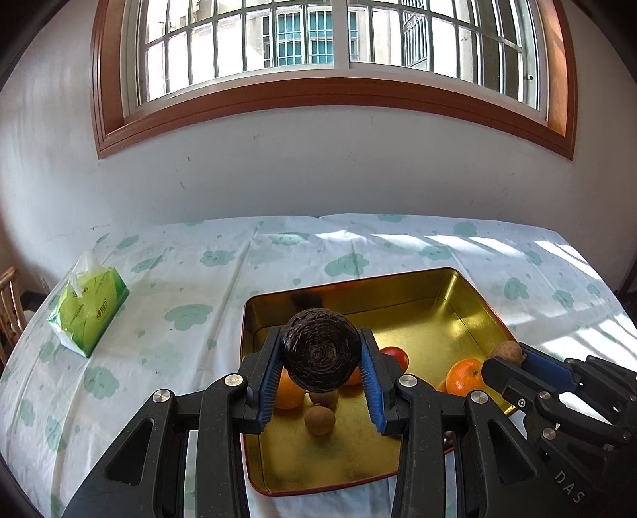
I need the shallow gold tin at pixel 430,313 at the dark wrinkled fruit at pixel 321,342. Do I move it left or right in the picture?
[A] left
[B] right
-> [A] left
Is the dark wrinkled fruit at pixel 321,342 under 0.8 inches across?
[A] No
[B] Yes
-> [A] No
